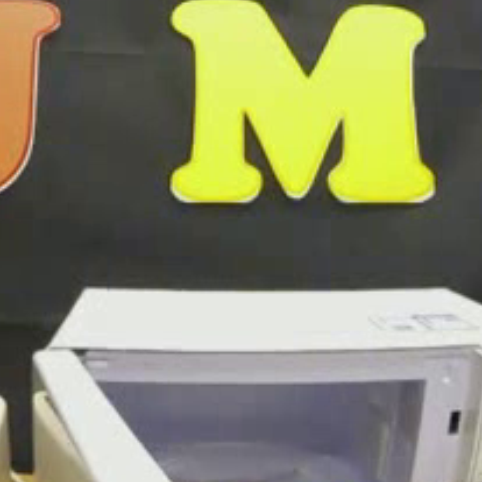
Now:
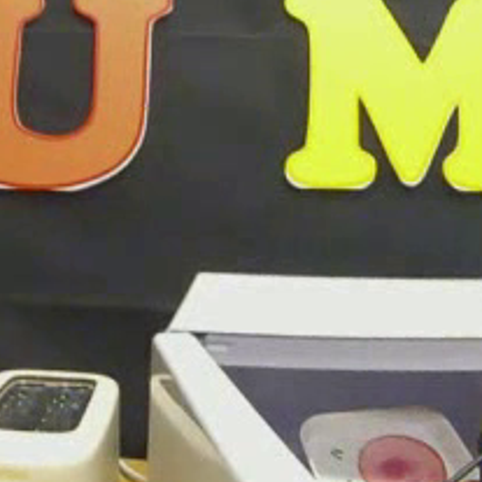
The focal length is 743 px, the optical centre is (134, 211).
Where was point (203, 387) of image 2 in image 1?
[79, 403]
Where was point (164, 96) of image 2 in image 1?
[50, 112]
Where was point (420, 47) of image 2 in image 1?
[305, 61]
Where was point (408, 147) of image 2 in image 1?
[293, 160]
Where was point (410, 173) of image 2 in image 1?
[296, 185]
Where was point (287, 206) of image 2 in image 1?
[172, 220]
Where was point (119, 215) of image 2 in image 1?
[4, 231]
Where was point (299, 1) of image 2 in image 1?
[185, 16]
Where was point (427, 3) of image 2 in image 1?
[313, 17]
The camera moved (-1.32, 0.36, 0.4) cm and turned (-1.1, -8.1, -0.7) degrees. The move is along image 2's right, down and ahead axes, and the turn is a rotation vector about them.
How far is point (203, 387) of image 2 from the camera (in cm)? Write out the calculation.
In image 1: (79, 403)
Lens distortion: too large to triangulate
Depth ≈ 38.8 cm
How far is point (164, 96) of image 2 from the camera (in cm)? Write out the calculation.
In image 1: (50, 112)
Lens distortion: too large to triangulate
Depth ≈ 87.5 cm
